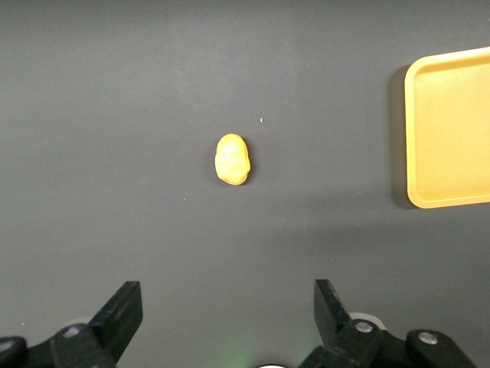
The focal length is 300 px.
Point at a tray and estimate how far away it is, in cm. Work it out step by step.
Pixel: (448, 84)
Edge pixels: (447, 54), (447, 205)
Span in pixels = 205 - 54 = 151 px
True span ≈ 26.0 cm
Distance from the camera = focal length * true span / span in pixels = 300 * 26.0 / 151 = 51.7 cm
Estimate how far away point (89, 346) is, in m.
0.097
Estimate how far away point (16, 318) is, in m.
0.694
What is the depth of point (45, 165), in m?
0.607
